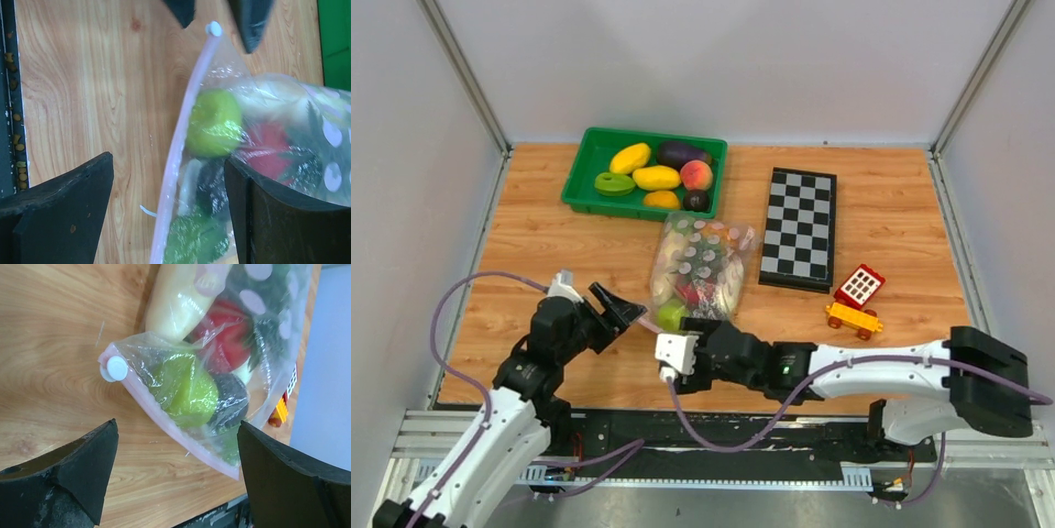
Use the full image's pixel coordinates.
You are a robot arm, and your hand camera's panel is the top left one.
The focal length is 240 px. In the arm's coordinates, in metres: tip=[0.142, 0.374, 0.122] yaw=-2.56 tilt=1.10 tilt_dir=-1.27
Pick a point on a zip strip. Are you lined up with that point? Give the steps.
Zip strip: pixel (177, 165)
Where the gripper would land, going straight down: (124, 162)
Error right in the image ≈ 0.033 m
Error up in the image ≈ -0.004 m
Image right, in the arm's axes = (cos(yaw), sin(yaw)) = (cos(-2.56), sin(-2.56)) = (-0.836, -0.549)
Image up, in the arm's axes = (-sin(yaw), cos(yaw)) = (0.549, -0.836)
Move = error right * image right + error up * image up = 0.033 * (-0.836, -0.549) + (-0.004) * (0.549, -0.836) = (-0.030, -0.015) m
New position = tip + move = (0.142, 0.374) + (-0.030, -0.015) = (0.112, 0.359) m
Length of the move = sqrt((-0.030)^2 + (-0.015)^2) = 0.034 m
Lined up (within 0.02 m)? 0.034 >= 0.02, so no
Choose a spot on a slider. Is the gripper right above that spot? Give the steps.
Slider: pixel (214, 27)
Where the gripper would land, going straight down: (124, 162)
Error right in the image ≈ 0.072 m
Error up in the image ≈ 0.136 m
Image right, in the arm's axes = (cos(yaw), sin(yaw)) = (cos(-2.56), sin(-2.56)) = (-0.836, -0.549)
Image up, in the arm's axes = (-sin(yaw), cos(yaw)) = (0.549, -0.836)
Move = error right * image right + error up * image up = 0.072 * (-0.836, -0.549) + 0.136 * (0.549, -0.836) = (0.014, -0.153) m
New position = tip + move = (0.142, 0.374) + (0.014, -0.153) = (0.156, 0.221) m
Length of the move = sqrt(0.014^2 + (-0.153)^2) = 0.154 m
Lined up (within 0.02 m)? 0.154 >= 0.02, so no
